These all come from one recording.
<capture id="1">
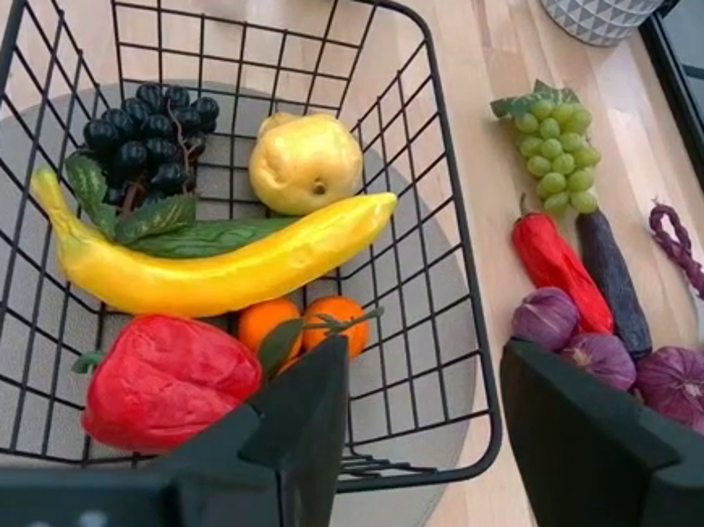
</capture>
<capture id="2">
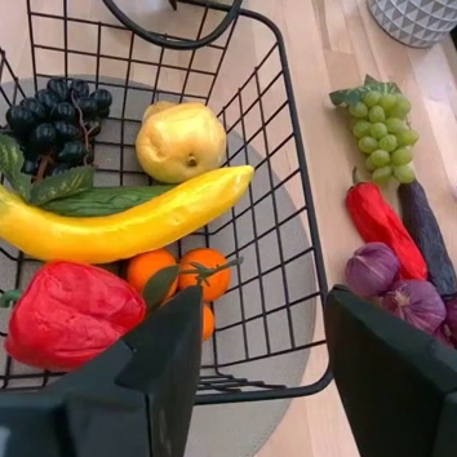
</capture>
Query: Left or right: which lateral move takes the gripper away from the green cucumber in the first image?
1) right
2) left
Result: 1)
